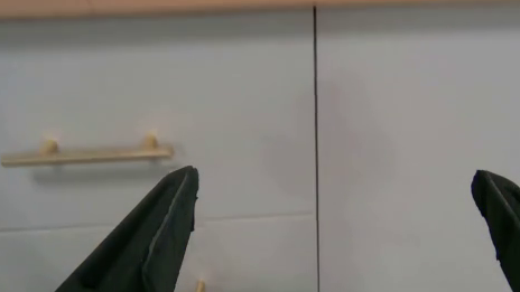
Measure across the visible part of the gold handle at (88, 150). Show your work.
Actual size ~ 15.1 cm
Endpoints: (1, 155), (170, 146)
Size in the image = sqrt((170 - 1)**2 + (155 - 146)**2) = 169 px
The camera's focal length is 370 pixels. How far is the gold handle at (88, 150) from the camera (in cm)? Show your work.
Depth = focal length * actual size / size in the image = 370 * 15.1 / 169 = 33.1 cm
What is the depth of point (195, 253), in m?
0.448
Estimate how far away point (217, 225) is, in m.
0.417
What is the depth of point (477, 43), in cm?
29.4
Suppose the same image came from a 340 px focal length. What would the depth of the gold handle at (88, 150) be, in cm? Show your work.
Depth = focal length * actual size / size in the image = 340 * 15.1 / 169 = 30.4 cm
